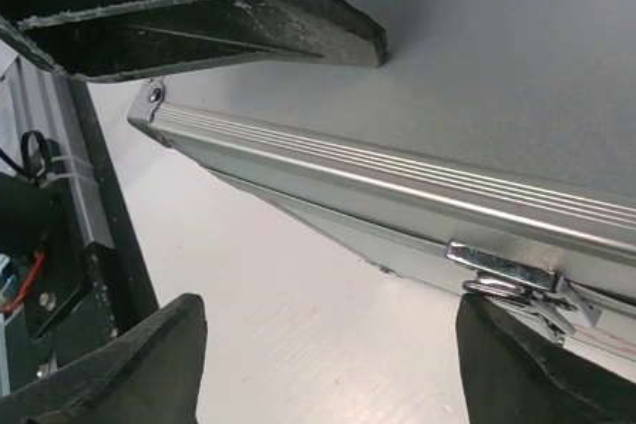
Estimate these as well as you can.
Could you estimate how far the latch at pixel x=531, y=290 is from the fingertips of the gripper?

47 millimetres

